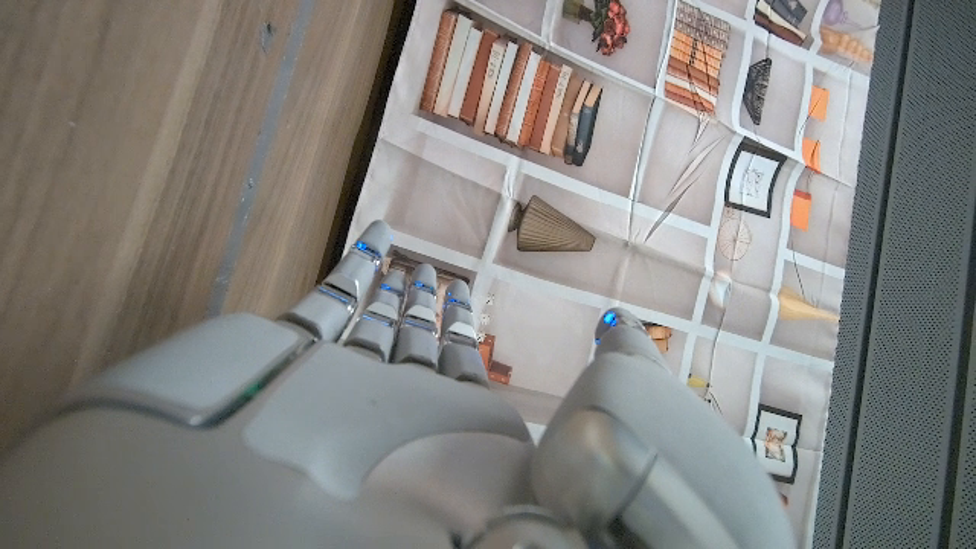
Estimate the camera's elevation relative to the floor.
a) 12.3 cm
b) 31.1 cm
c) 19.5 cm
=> a) 12.3 cm
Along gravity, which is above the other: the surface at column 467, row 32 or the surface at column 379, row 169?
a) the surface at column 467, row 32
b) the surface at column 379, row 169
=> a) the surface at column 467, row 32
